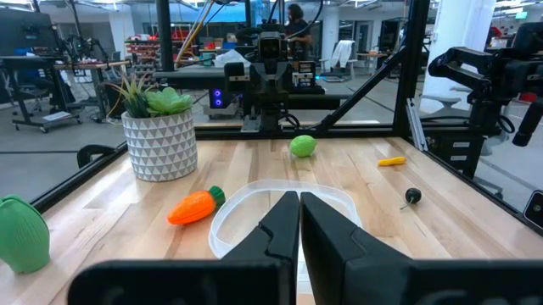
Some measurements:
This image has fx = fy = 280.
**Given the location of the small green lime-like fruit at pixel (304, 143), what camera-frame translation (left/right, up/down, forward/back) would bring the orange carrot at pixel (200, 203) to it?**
0.181 metres right, 0.100 metres up, 0.229 metres forward

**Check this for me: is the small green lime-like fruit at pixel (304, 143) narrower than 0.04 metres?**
no

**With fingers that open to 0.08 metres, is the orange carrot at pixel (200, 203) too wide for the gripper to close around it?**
no

